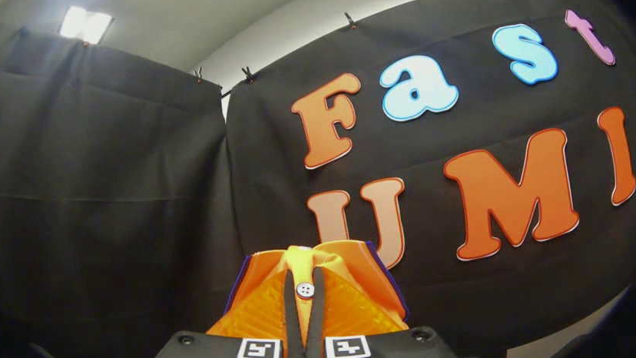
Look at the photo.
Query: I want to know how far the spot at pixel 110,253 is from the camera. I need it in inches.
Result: Depth: 20.9in.
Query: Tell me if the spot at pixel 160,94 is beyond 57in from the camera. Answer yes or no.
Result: no
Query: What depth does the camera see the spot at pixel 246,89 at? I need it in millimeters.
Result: The camera is 1215mm from the spot at pixel 246,89.
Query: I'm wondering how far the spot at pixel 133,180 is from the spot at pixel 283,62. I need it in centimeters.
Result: 94.8cm
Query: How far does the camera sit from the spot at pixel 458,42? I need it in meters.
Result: I'd say 0.665m.
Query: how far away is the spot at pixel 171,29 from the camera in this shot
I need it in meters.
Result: Close to 1.634m.
